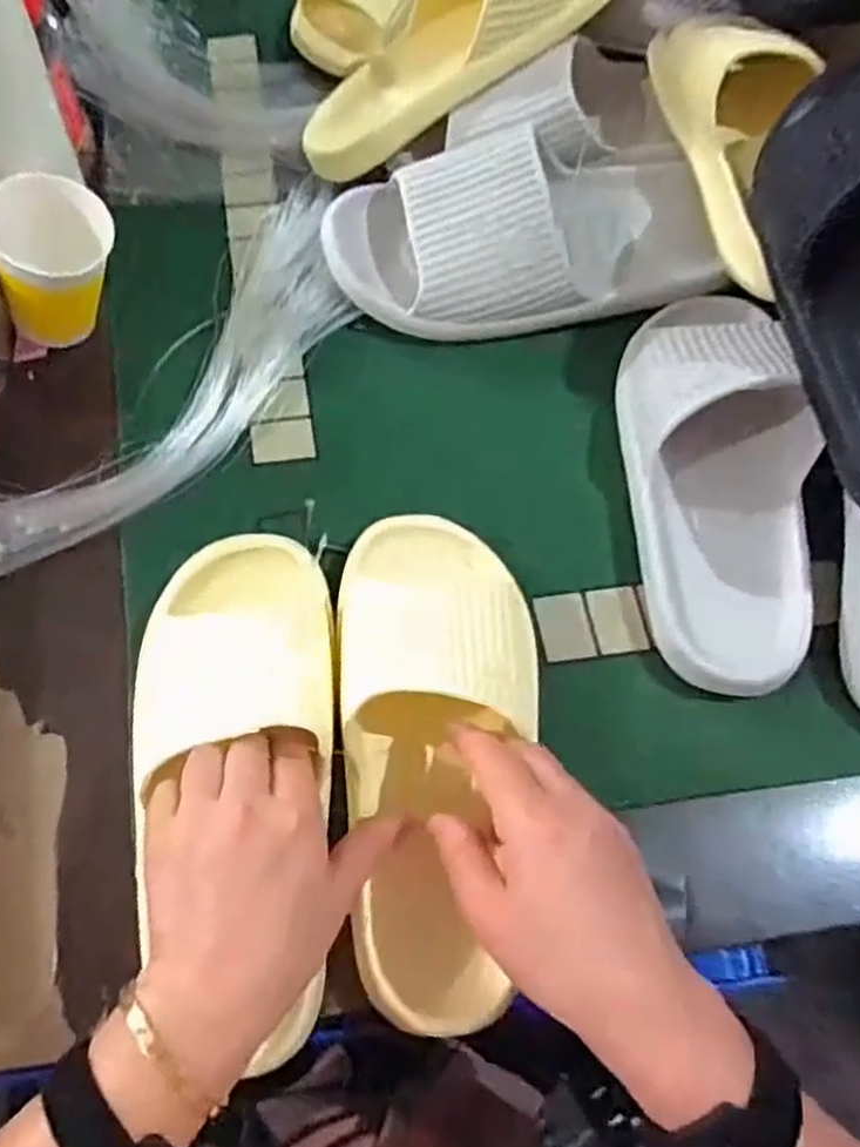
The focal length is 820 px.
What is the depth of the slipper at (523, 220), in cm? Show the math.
Opposite edges: (329, 270), (699, 194)
Physical size across the line of sight ~ 24.2 cm
Apparent size = sqrt((699 - 329)**2 + (270 - 194)**2) = 378 px
Depth = focal length * physical size / apparent size = 820 * 24.2 / 378 = 52.5 cm
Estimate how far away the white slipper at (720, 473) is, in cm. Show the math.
Opposite edges: (695, 298), (754, 698)
Physical size across the line of sight ~ 23.0 cm
Apparent size = sqrt((754 - 695)**2 + (698 - 298)**2) = 404 px
Depth = focal length * physical size / apparent size = 820 * 23.0 / 404 = 46.7 cm
